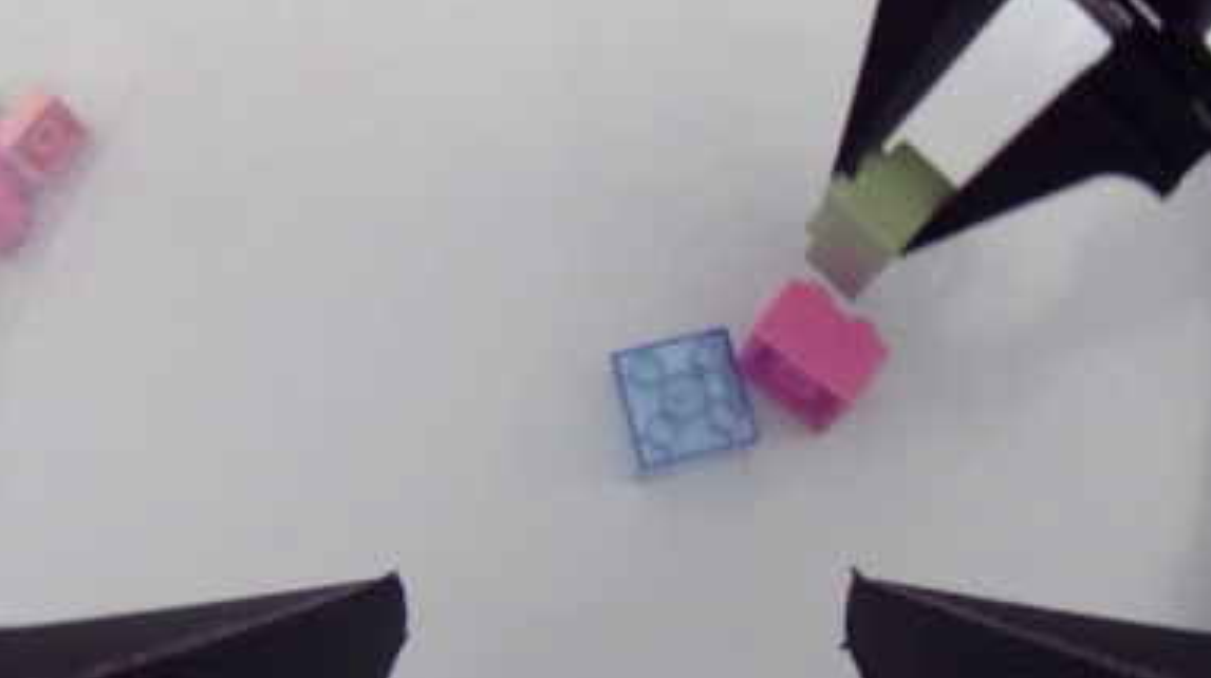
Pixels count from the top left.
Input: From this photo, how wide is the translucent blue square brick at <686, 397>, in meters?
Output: My estimate is 0.031 m.
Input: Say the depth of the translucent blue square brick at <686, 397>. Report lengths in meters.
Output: Approximately 0.181 m.
